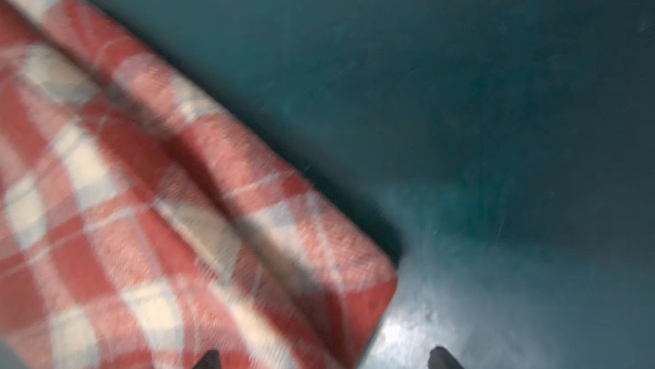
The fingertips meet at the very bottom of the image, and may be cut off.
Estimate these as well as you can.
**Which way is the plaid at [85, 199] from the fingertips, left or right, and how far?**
14.1 centimetres left

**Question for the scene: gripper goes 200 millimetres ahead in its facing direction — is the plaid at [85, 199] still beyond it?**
No

